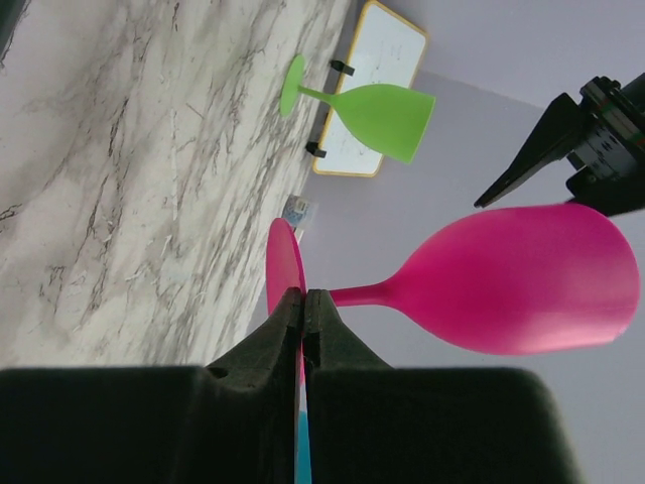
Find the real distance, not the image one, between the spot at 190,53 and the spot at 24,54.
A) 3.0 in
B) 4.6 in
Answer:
B) 4.6 in
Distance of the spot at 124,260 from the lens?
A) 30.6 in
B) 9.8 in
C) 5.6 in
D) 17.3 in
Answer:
B) 9.8 in
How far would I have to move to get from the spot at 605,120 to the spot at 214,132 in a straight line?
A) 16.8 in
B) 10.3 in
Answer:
B) 10.3 in
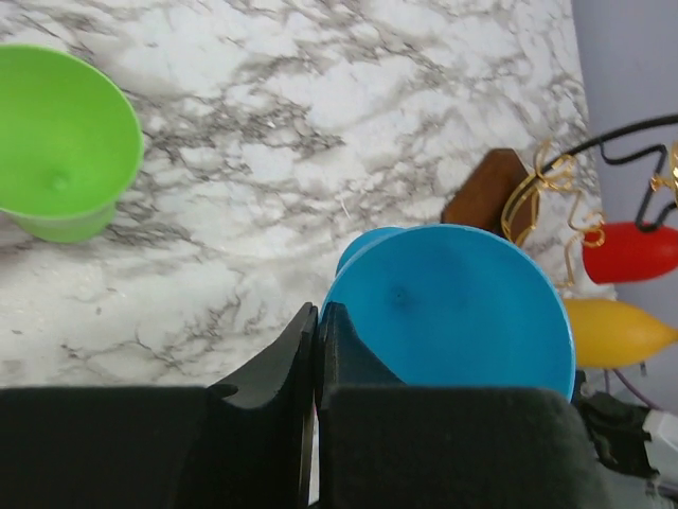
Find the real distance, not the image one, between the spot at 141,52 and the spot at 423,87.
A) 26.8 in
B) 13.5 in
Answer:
B) 13.5 in
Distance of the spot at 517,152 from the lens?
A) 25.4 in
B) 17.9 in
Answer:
A) 25.4 in
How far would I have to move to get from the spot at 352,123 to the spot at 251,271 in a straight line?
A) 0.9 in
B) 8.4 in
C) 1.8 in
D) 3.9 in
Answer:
B) 8.4 in
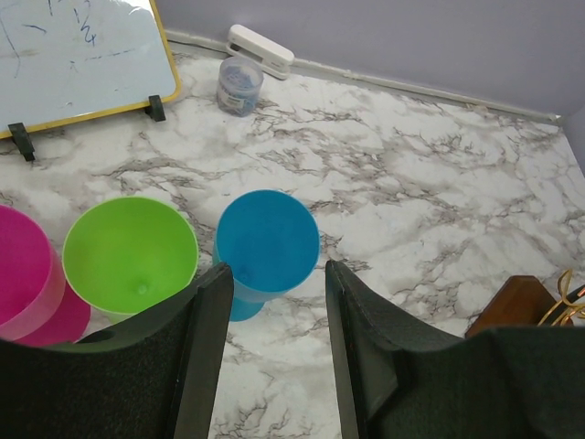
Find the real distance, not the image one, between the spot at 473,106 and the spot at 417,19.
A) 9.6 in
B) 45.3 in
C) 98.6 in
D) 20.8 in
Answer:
A) 9.6 in
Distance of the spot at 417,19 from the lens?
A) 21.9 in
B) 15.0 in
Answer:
A) 21.9 in
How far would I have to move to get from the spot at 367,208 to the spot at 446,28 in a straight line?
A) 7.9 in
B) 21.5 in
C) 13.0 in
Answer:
C) 13.0 in
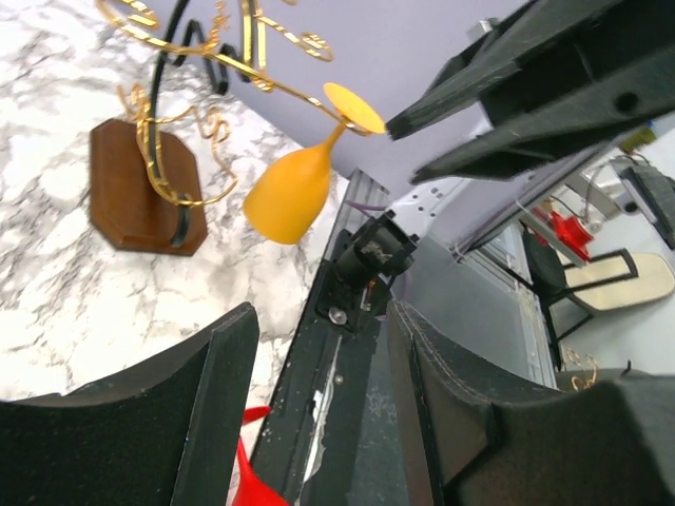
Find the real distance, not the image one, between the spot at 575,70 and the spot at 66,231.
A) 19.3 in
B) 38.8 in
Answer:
A) 19.3 in
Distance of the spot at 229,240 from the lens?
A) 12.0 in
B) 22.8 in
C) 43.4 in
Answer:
B) 22.8 in
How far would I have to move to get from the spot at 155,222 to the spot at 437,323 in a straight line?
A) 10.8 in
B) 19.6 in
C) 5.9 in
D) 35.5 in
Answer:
B) 19.6 in
